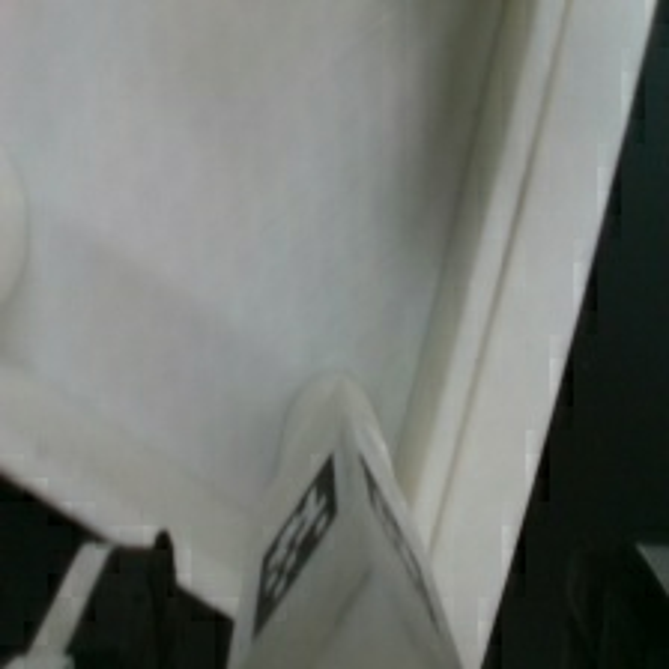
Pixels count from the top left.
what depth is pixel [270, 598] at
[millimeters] About 86 millimeters from the camera.
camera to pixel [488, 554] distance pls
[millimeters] About 129 millimeters from the camera.
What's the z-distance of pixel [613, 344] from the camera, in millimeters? 155 millimeters or so.
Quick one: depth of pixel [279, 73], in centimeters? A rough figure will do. Pixel [279, 73] sits about 14 centimeters away.
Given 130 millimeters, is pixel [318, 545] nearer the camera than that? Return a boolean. True
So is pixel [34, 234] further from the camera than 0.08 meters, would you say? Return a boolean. True
